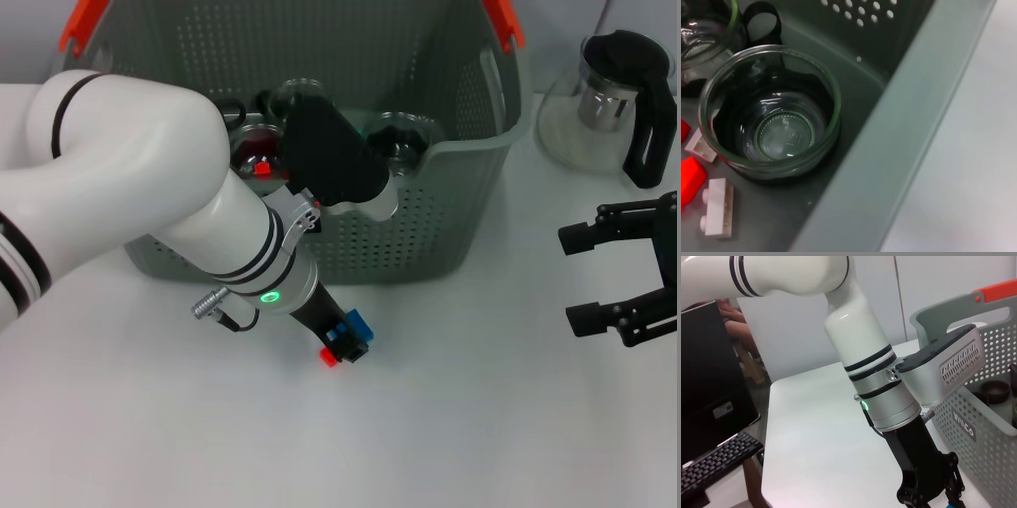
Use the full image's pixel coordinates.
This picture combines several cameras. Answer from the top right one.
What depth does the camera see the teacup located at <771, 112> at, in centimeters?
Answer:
The teacup located at <771, 112> has a depth from the camera of 21.3 cm.
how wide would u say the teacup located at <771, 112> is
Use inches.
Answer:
The teacup located at <771, 112> is roughly 2.9 in across.
